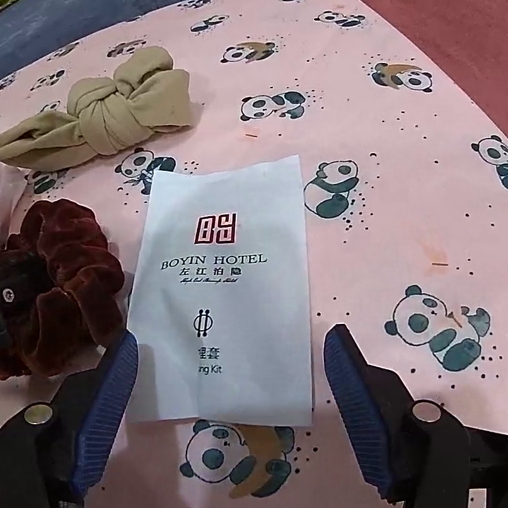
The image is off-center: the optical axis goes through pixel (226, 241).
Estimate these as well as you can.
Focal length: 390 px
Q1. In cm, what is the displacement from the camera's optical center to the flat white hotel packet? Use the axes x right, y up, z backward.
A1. (-0.2, -1.7, -13.2)

